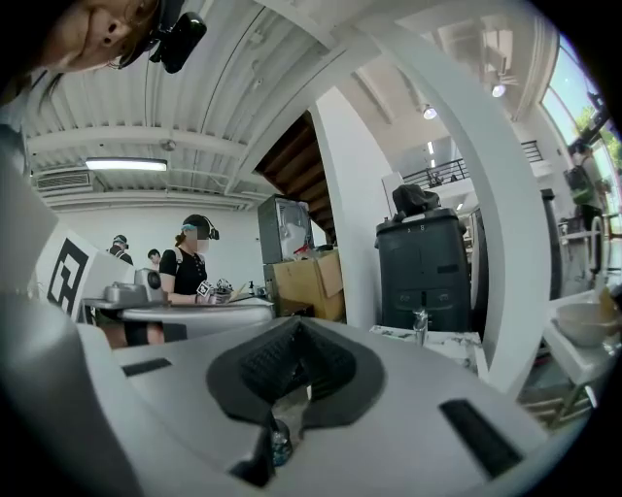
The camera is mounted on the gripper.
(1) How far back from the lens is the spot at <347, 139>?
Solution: Close to 133 centimeters.
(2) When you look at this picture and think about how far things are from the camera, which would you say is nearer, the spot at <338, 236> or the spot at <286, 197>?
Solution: The spot at <338, 236> is closer.
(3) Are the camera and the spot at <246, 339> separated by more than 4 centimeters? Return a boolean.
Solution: True
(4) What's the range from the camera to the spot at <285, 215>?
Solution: Depth: 174 centimeters.
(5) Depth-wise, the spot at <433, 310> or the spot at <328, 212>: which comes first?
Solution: The spot at <433, 310>, by the look of it.
